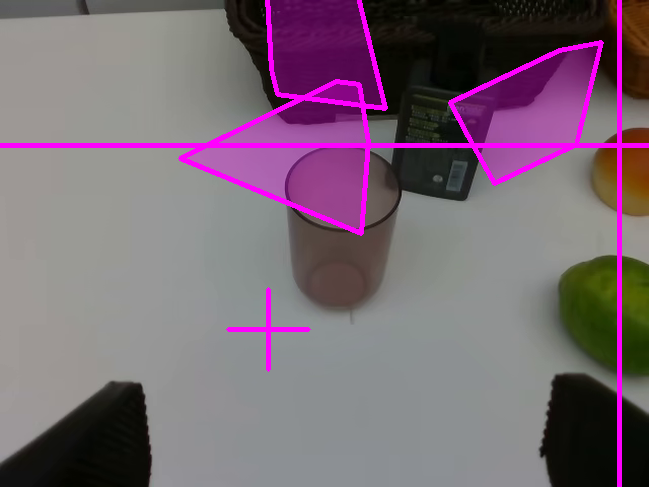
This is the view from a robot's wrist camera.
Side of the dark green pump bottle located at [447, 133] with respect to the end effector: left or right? right
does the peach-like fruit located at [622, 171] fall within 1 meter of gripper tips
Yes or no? yes
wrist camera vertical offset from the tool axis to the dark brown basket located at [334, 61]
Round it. up 0.02 meters
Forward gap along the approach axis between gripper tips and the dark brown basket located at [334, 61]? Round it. 0.38 meters
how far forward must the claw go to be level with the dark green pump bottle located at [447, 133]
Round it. 0.33 meters
